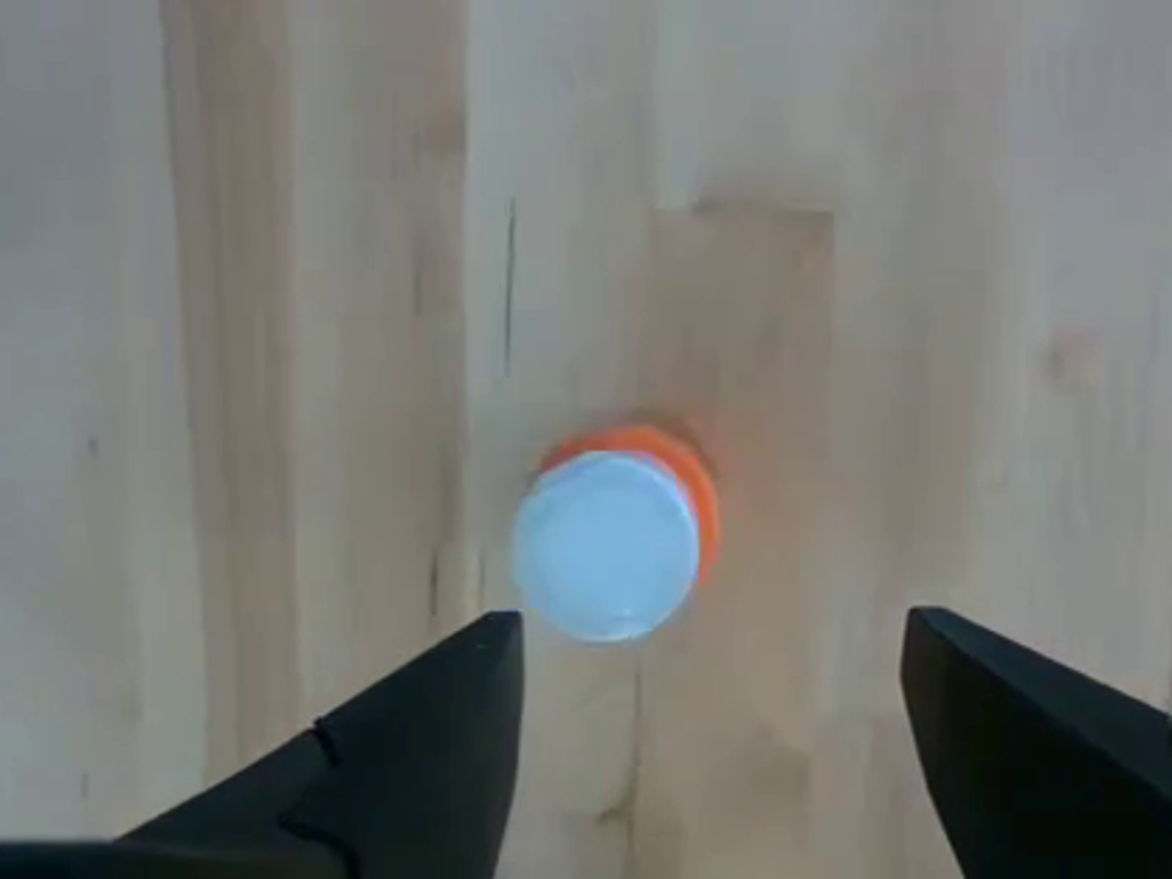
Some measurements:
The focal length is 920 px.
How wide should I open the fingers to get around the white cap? 2.7 cm.
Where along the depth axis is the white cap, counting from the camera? 13.1 cm.
